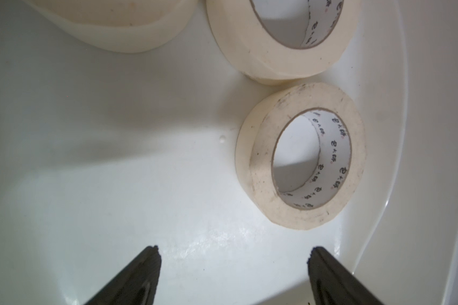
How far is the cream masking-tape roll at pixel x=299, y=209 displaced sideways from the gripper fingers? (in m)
Right by 0.055 m.
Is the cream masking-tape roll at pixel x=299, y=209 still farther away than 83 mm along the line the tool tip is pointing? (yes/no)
No.
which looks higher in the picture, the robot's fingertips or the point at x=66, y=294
The robot's fingertips.
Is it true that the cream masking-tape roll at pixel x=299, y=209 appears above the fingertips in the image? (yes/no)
Yes.
